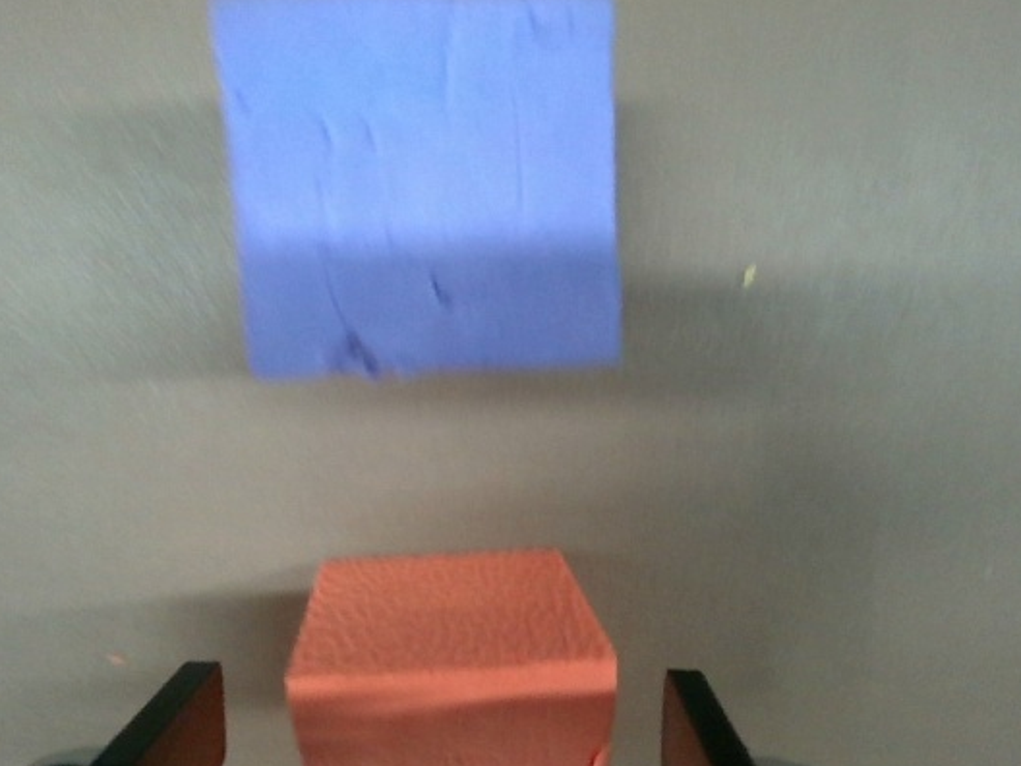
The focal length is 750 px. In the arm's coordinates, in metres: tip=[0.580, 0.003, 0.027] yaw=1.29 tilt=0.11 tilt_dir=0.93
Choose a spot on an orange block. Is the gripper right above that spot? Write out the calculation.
Orange block: at (453, 679)
Where the gripper would land: (444, 711)
Offset right in the picture ≈ 0.001 m
Offset up in the picture ≈ 0.020 m
Picture right, in the arm's axes = (cos(yaw), sin(yaw)) = (cos(1.29), sin(1.29)) = (0.277, 0.961)
Picture up, in the arm's axes = (-sin(yaw), cos(yaw)) = (-0.961, 0.277)
Move = offset right * picture right + offset up * picture up = 0.001 * (0.277, 0.961) + 0.020 * (-0.961, 0.277) = (-0.019, 0.007) m
Target = tip + move = (0.580, 0.003) + (-0.019, 0.007) = (0.561, 0.010) m
Length of the move = sqrt((-0.019)^2 + 0.007^2) = 0.02025 m
Lined up (within 0.02 m)? 0.02025 >= 0.02, so no
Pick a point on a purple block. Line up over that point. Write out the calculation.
Purple block: at (422, 124)
Where the gripper would land: (444, 711)
Offset right in the picture ≈ -0.001 m
Offset up in the picture ≈ 0.114 m
Picture right, in the arm's axes = (cos(yaw), sin(yaw)) = (cos(1.29), sin(1.29)) = (0.277, 0.961)
Picture up, in the arm's axes = (-sin(yaw), cos(yaw)) = (-0.961, 0.277)
Move = offset right * picture right + offset up * picture up = -0.001 * (0.277, 0.961) + 0.114 * (-0.961, 0.277) = (-0.110, 0.031) m
Target = tip + move = (0.580, 0.003) + (-0.110, 0.031) = (0.470, 0.034) m
Length of the move = sqrt((-0.110)^2 + 0.031^2) = 0.114 m
Lined up to begin with (within 0.02 m)? 0.114 >= 0.02, so no
